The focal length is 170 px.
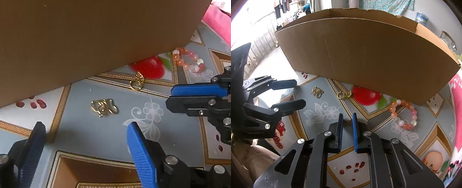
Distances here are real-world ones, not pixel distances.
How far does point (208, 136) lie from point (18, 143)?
0.573 feet

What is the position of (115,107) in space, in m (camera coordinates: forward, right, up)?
(0.152, 0.000, -0.012)

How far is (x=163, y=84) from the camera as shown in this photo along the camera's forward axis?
0.618ft

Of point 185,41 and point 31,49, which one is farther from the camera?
point 185,41

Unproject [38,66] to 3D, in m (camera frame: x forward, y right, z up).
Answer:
(0.109, -0.052, 0.019)

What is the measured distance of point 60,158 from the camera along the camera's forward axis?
11.2 centimetres

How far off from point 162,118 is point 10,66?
0.445 feet

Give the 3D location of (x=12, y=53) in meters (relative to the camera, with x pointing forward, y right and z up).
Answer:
(0.086, -0.060, 0.024)

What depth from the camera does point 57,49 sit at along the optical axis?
0.108 meters

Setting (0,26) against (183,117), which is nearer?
(0,26)

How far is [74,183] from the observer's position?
0.343ft

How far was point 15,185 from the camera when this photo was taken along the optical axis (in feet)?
0.193

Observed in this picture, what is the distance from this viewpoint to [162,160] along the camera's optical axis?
8.2cm

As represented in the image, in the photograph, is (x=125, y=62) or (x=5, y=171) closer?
(x=5, y=171)

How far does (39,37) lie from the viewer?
0.091m

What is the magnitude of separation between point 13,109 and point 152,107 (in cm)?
12.4

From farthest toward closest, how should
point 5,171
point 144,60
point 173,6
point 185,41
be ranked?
point 185,41 > point 144,60 > point 173,6 > point 5,171

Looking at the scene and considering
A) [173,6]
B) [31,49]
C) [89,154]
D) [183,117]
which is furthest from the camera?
[183,117]

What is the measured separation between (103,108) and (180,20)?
0.132m

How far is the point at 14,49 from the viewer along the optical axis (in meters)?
0.086

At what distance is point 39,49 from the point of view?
0.098m

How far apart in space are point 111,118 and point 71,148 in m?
0.042

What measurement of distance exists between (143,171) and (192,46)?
24.5 centimetres
